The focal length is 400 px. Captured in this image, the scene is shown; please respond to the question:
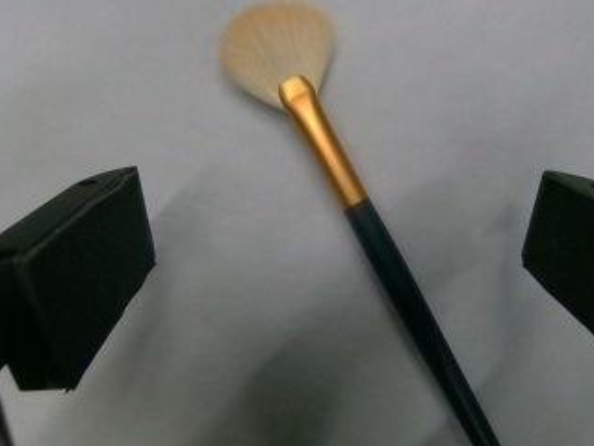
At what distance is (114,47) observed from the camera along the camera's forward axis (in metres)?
0.110

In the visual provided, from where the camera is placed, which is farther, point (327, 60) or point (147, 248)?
point (327, 60)

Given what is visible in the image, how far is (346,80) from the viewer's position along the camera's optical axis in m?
0.108

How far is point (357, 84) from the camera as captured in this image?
0.354ft

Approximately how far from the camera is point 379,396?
4.23 inches

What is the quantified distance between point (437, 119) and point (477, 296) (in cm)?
4.9

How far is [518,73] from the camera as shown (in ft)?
0.346

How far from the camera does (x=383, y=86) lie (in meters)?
0.108

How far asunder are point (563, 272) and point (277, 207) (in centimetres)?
6.7

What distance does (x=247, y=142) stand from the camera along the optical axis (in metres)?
0.109

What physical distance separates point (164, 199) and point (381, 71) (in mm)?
68

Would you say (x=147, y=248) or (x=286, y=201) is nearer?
(x=147, y=248)

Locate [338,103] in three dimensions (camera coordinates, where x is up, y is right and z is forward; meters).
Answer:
(0.032, 0.011, 0.108)

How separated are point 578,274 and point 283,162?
72mm

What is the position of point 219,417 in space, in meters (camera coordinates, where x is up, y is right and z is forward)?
(-0.052, -0.021, 0.109)

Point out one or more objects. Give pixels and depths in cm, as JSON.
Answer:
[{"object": "brush", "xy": [359, 203], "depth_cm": 10.1}]

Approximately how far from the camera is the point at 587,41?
0.104m

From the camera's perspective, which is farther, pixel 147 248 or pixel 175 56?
pixel 175 56
